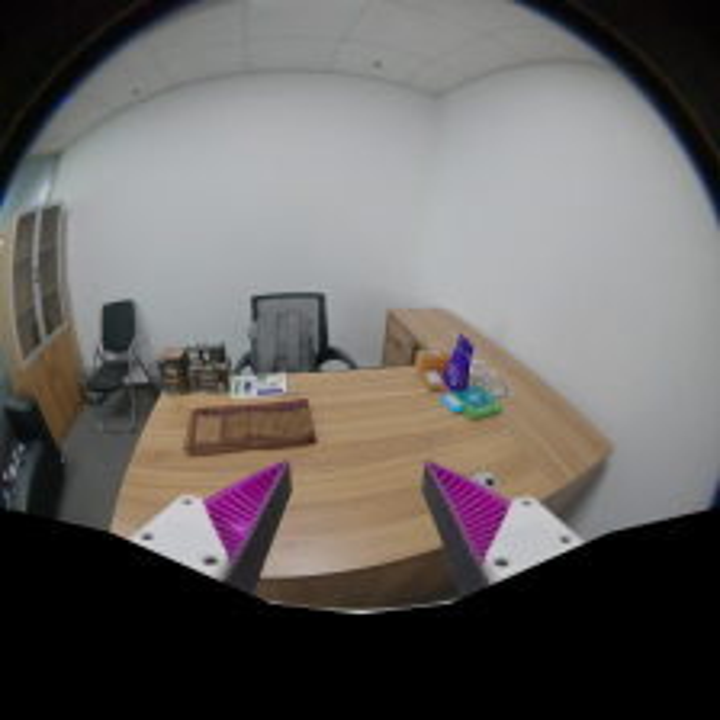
**Question:** Tell me which of the brown folded towel at x=252, y=425 and the black office chair at x=294, y=329 sits nearer to the lens.
**Answer:** the brown folded towel

**Question:** I need to know which of the wooden desk at x=355, y=451 and the spot at pixel x=531, y=335 is farther from the camera.
**Answer:** the spot at pixel x=531, y=335

**Question:** For this image, determine the depth of the spot at pixel x=573, y=480. In metres, please.
**Answer:** 0.59 metres

**Question:** From the camera, how far is the spot at pixel x=274, y=216 (metres)?
**Answer:** 1.68 metres

**Question:** depth of the wooden cabinet at x=419, y=332
In metres, please.
**Answer:** 1.49 metres

